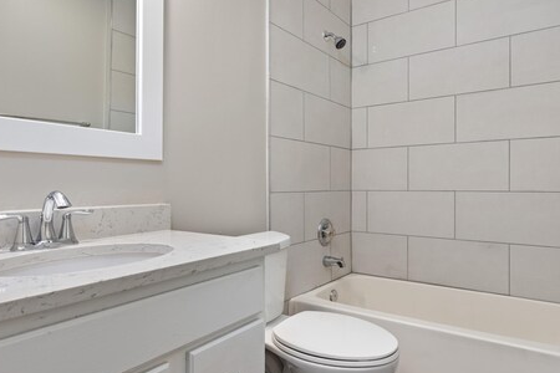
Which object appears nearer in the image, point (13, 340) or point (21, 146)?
point (13, 340)

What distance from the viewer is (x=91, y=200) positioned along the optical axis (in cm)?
122

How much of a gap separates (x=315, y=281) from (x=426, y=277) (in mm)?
704

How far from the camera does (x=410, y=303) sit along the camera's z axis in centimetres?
217

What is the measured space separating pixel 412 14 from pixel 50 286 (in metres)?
2.38

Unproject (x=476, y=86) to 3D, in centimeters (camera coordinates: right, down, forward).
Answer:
(114, -58, 199)

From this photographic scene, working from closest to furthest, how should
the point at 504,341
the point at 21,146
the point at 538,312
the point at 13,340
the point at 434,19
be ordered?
the point at 13,340, the point at 21,146, the point at 504,341, the point at 538,312, the point at 434,19

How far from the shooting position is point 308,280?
6.77ft

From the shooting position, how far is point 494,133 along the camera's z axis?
1.93 m

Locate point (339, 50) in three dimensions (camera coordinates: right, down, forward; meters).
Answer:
(0.40, -0.90, 2.39)

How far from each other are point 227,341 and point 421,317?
162 centimetres

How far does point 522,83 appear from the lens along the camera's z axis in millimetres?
1844

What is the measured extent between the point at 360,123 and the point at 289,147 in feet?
2.42

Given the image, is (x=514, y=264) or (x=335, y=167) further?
(x=335, y=167)

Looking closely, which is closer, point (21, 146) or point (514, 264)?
point (21, 146)

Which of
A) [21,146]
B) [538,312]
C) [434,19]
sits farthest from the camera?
[434,19]

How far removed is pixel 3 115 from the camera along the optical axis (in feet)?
3.54

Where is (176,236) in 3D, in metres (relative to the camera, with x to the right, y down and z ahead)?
(-0.33, 0.17, 1.22)

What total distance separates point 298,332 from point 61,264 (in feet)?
2.61

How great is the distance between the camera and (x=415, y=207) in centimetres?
221

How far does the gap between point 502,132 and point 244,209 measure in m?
1.48

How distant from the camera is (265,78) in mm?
1868

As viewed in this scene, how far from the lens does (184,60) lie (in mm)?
1503
